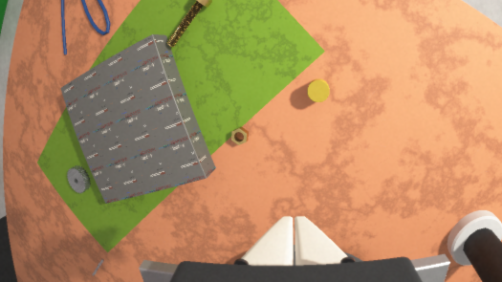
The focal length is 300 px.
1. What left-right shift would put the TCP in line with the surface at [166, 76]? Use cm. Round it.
It's 15 centimetres left.
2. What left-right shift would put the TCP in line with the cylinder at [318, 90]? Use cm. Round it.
It's 3 centimetres right.
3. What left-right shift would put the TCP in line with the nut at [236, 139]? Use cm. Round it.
It's 7 centimetres left.
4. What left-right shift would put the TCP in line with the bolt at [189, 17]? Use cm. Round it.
It's 12 centimetres left.
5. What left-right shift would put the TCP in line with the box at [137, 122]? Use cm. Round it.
It's 20 centimetres left.
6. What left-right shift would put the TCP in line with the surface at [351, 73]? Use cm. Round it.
It's 7 centimetres right.
